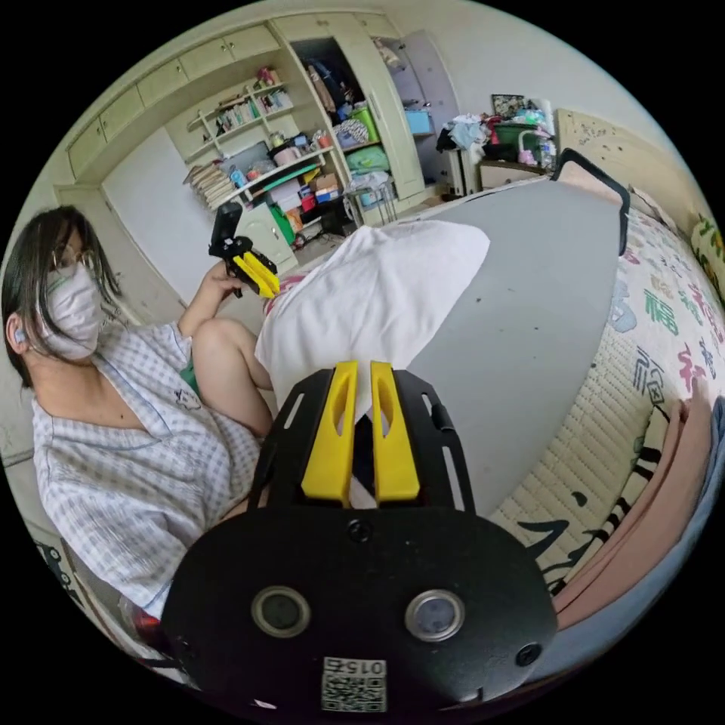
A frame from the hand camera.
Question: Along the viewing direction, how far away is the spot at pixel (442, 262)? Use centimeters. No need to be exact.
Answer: It's roughly 24cm from the lens.

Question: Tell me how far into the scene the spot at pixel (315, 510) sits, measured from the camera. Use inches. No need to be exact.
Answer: 2in.

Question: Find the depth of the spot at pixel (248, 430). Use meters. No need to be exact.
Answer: Somewhere near 0.49m.

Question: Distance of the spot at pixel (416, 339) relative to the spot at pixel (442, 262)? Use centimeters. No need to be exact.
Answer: Looks like 11cm.

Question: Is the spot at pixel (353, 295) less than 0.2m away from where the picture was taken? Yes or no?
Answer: No

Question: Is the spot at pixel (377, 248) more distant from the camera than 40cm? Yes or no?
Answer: No

